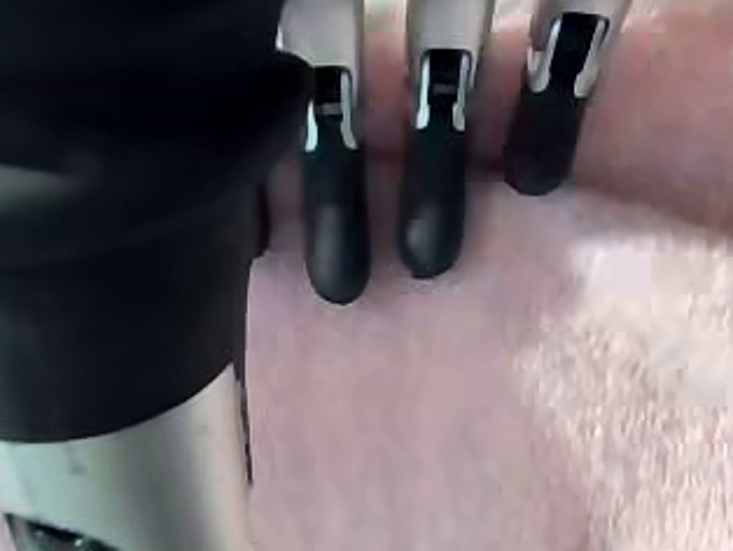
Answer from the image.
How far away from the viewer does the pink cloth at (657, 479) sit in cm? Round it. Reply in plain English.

It's about 17 cm away.

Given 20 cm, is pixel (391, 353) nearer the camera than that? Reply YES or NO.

YES.

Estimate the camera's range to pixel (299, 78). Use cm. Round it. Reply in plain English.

It's roughly 6 cm from the lens.

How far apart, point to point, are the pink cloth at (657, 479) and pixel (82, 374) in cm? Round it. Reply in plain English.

Looks like 14 cm.

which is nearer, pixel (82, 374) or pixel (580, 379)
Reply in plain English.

Pixel (82, 374) is nearer.

